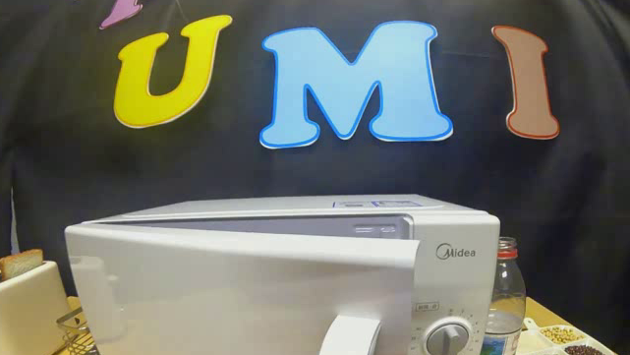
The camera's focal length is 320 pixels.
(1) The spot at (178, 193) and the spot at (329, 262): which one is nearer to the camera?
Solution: the spot at (329, 262)
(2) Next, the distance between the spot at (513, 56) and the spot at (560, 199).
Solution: 13.8 inches
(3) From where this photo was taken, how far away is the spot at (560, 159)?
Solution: 20.3 inches
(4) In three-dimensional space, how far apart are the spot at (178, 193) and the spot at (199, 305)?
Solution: 20.4 inches
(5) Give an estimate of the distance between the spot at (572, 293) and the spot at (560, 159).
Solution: 13.3 inches
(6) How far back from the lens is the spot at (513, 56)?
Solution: 21.0 inches
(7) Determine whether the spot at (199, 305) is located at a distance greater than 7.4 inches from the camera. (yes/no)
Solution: no
